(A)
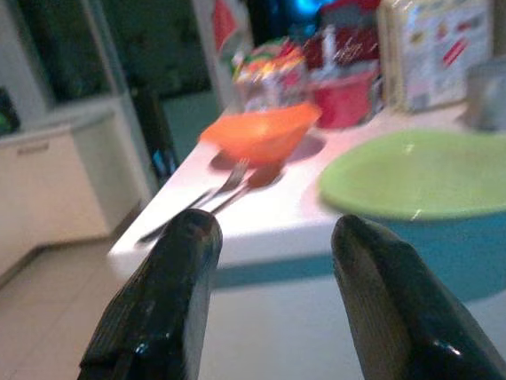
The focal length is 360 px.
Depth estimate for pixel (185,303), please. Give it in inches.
2.5 inches
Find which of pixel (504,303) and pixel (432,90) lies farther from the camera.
pixel (432,90)
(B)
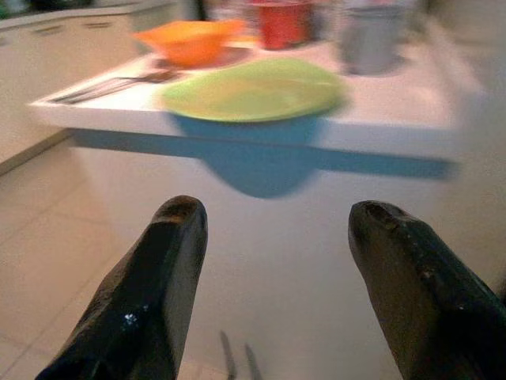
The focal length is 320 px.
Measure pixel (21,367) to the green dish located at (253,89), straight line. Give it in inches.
41.2 inches
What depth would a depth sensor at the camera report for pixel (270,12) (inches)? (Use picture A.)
31.3 inches
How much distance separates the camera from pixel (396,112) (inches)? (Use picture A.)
24.9 inches
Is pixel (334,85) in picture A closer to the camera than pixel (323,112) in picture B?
no
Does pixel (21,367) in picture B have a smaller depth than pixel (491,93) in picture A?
no
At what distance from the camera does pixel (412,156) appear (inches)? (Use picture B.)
12.4 inches
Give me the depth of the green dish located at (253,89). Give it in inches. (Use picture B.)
16.1 inches
